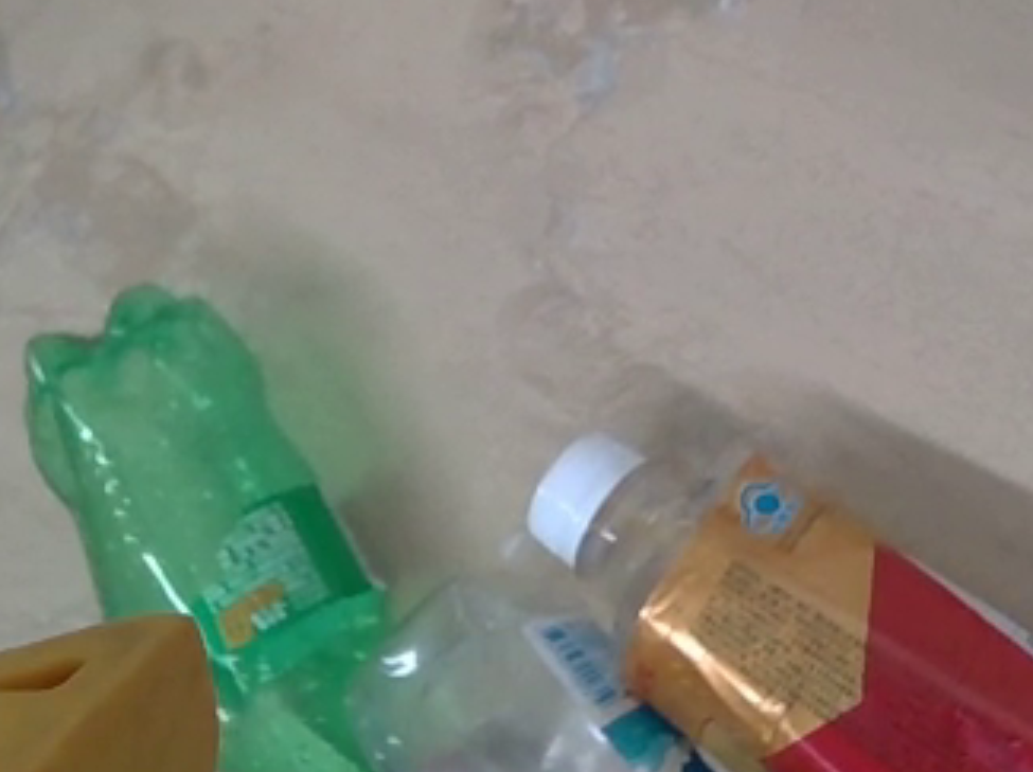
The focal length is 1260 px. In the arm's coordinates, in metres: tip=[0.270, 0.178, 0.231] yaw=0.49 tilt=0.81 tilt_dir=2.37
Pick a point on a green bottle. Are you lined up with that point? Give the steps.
Green bottle: pixel (198, 506)
Spot straight below the gripper: (899, 628)
Error right in the picture ~ -0.168 m
Error up in the picture ~ 0.026 m
Picture right, in the arm's axes = (cos(yaw), sin(yaw)) = (cos(0.49), sin(0.49)) = (0.882, 0.471)
Picture up, in the arm's axes = (-sin(yaw), cos(yaw)) = (-0.471, 0.882)
Move = error right * picture right + error up * picture up = -0.168 * (0.882, 0.471) + 0.026 * (-0.471, 0.882) = (-0.160, -0.056) m
New position = tip + move = (0.270, 0.178) + (-0.160, -0.056) = (0.110, 0.122) m
Distance to move = sqrt((-0.160)**2 + (-0.056)**2) = 0.170 m
Lined up (within 0.02 m)? 0.170 >= 0.02, so no
